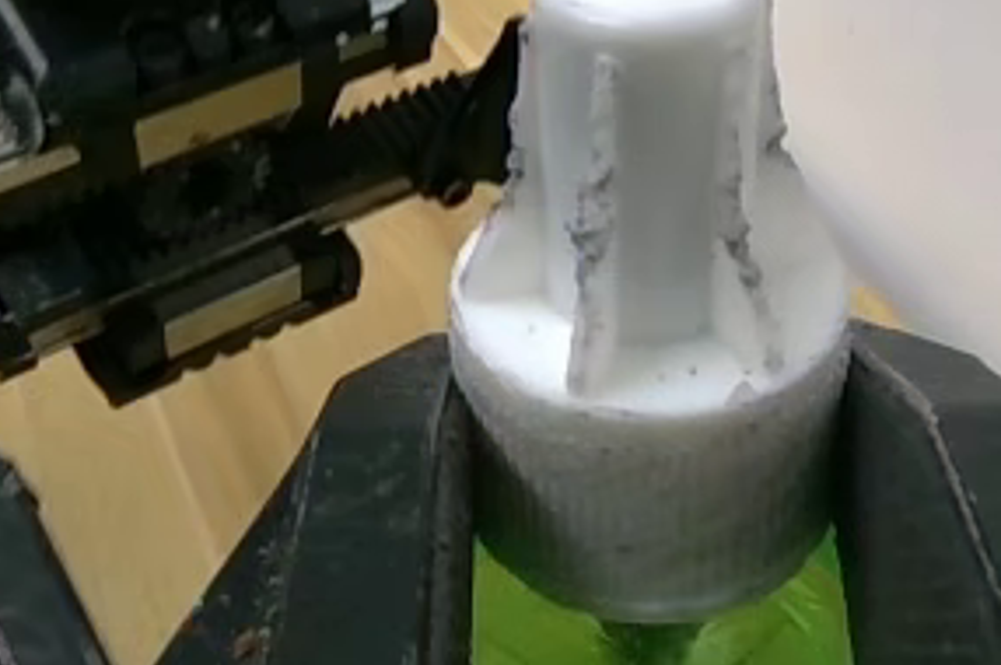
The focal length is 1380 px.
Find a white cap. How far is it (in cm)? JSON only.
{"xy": [649, 299], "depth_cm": 7.9}
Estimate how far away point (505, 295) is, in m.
0.084
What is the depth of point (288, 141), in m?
0.155
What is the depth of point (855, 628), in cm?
9.1
